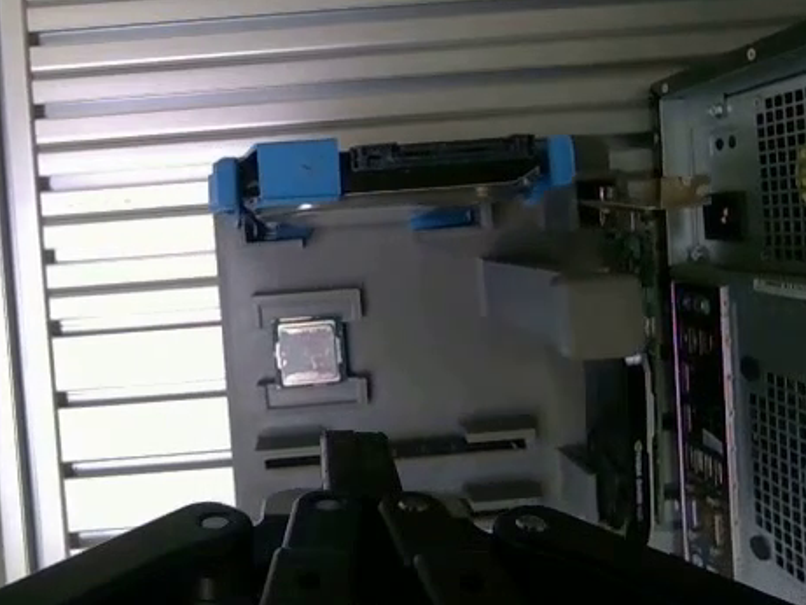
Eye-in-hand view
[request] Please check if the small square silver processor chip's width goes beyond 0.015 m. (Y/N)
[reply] Y.
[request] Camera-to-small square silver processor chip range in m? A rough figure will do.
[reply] Its depth is about 0.36 m.
